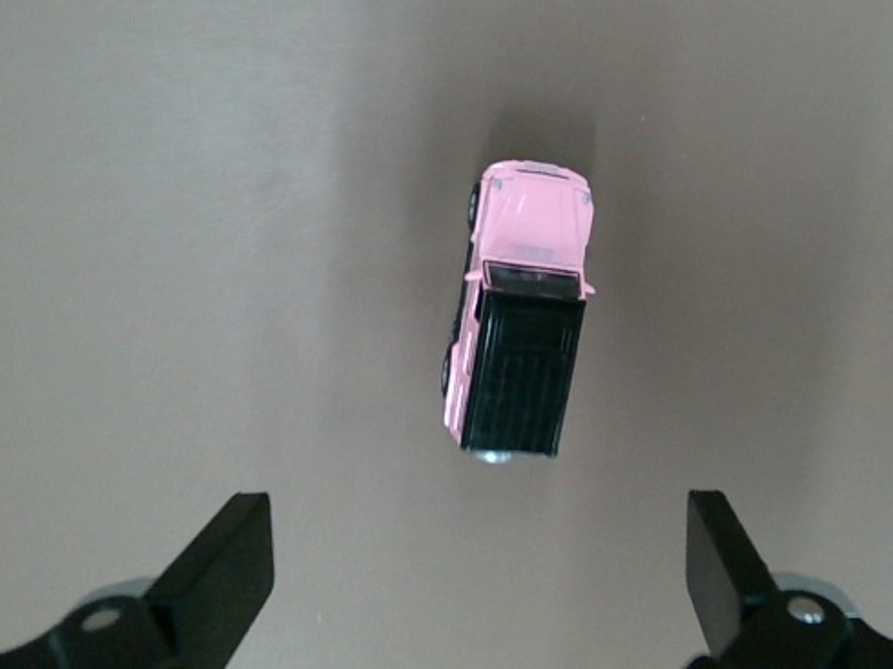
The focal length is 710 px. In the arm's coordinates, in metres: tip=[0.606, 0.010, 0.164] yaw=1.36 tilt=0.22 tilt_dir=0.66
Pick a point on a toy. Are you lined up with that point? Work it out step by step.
Toy: at (520, 334)
Going straight down, the gripper lands at: (442, 297)
Offset right in the picture ≈ 0.028 m
Offset up in the picture ≈ -0.003 m
Picture right, in the arm's axes = (cos(yaw), sin(yaw)) = (cos(1.36), sin(1.36)) = (0.209, 0.978)
Picture up, in the arm's axes = (-sin(yaw), cos(yaw)) = (-0.978, 0.209)
Move = offset right · picture right + offset up · picture up = 0.028 · (0.209, 0.978) + (-0.003) · (-0.978, 0.209) = (0.009, 0.027) m
Goal = tip + move = (0.606, 0.010) + (0.009, 0.027) = (0.615, 0.037) m
Length of the move = √(0.009² + 0.027²) = 0.028 m
Lined up (within 0.02 m)? 0.028 ≥ 0.02, so no
